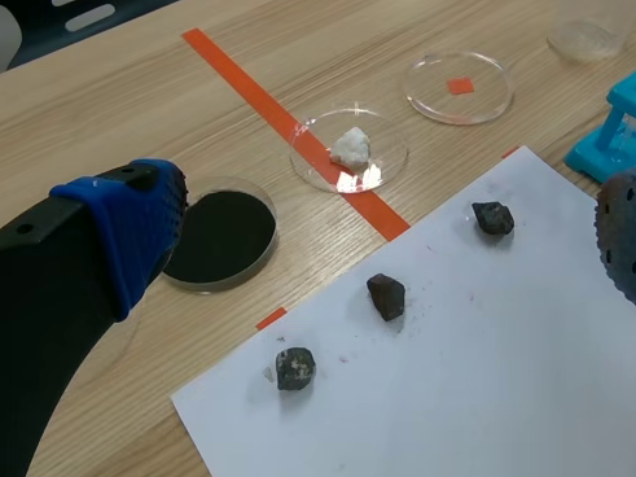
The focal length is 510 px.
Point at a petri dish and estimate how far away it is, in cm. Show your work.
Position in the image: (454, 87)
Opposite edges: (403, 83), (512, 92)
Size in the image = sqrt((512 - 403)**2 + (92 - 83)**2) = 109 px
Actual size ~ 9.3 cm
Distance = focal length * actual size / size in the image = 510 * 9.3 / 109 = 43.5 cm
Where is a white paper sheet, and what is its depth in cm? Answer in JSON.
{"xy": [520, 372], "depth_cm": 27.9}
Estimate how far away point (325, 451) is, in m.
0.259
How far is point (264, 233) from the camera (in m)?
0.342
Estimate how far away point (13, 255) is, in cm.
6.9
